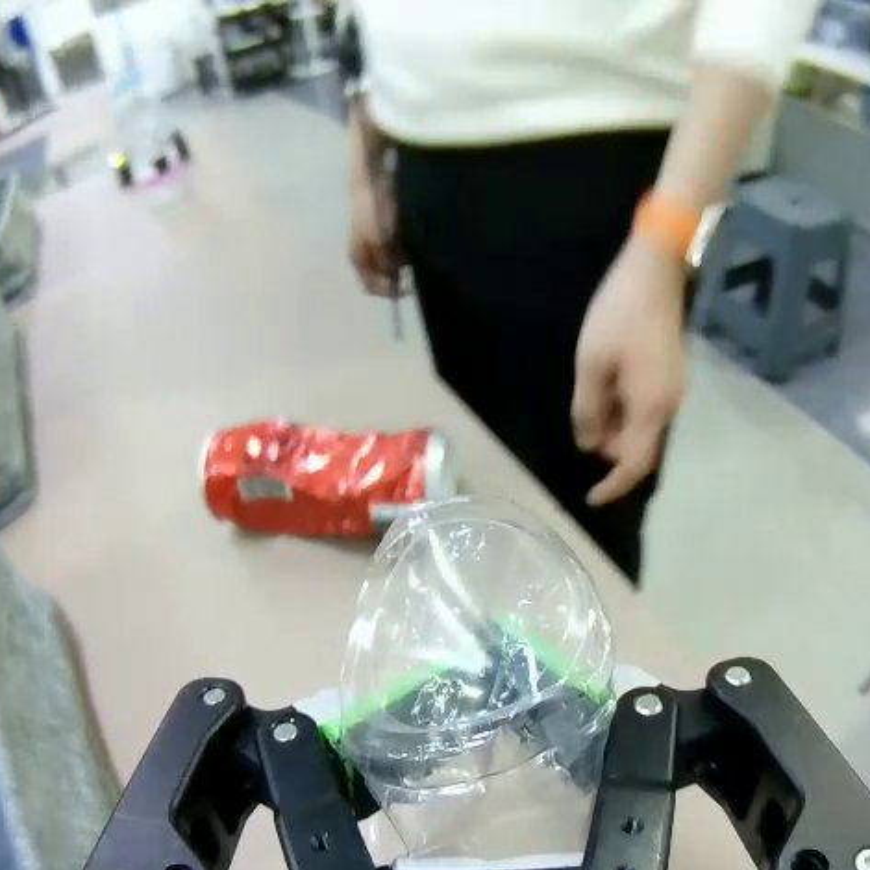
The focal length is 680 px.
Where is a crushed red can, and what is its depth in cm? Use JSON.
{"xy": [278, 476], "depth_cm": 32.7}
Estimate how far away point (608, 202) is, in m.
0.475
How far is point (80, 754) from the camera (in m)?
0.251
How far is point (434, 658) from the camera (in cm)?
11.0
